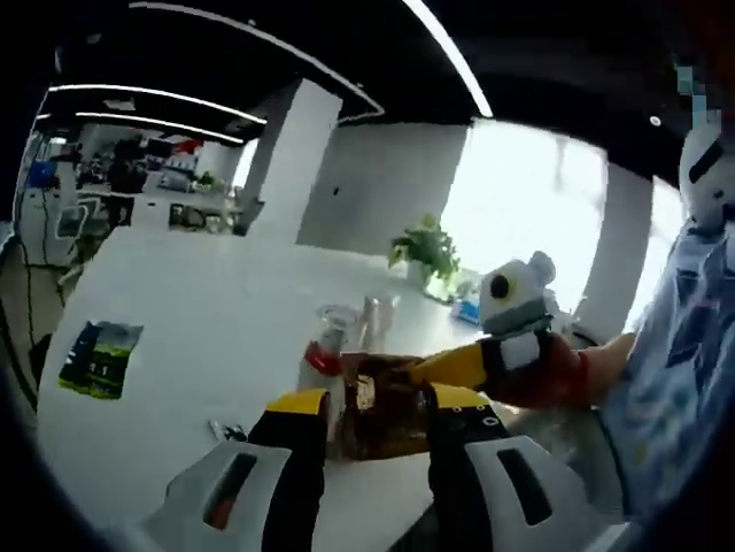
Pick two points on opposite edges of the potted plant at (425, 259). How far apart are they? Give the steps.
True size ≈ 32.1 cm
Endpoints: (404, 231), (440, 278)
Apparent size = √((440 - 404)² + (278 - 231)²) = 59 px
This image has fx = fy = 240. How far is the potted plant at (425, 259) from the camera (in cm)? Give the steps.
Depth = focal length × true size / apparent size = 240 × 32.1 / 59 = 130.6 cm
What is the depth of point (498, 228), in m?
2.25
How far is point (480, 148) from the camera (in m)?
2.33
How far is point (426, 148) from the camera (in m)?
2.71
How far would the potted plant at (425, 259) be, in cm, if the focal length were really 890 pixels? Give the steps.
Depth = focal length × true size / apparent size = 890 × 32.1 / 59 = 484.2 cm
